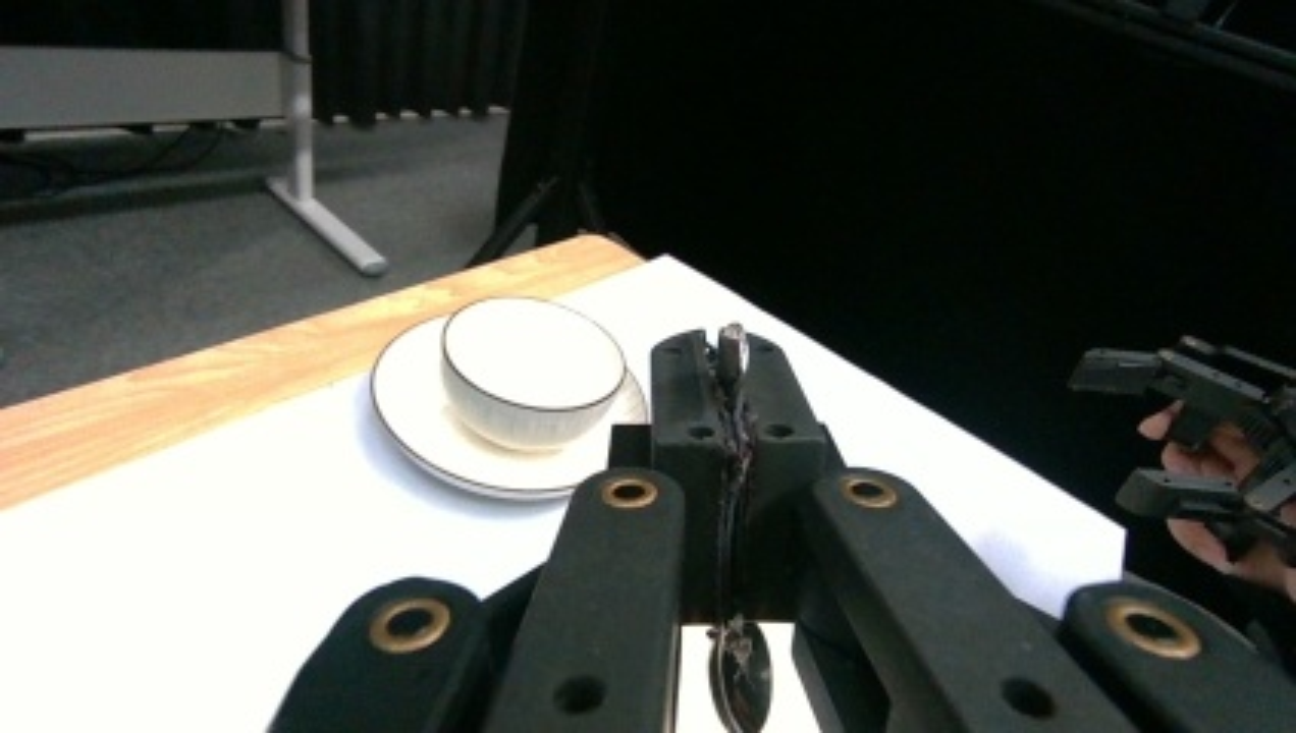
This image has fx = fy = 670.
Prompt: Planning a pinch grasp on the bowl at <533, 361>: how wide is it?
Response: Close to 11.3 cm.

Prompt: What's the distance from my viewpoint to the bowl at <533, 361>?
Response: 45.9 cm.

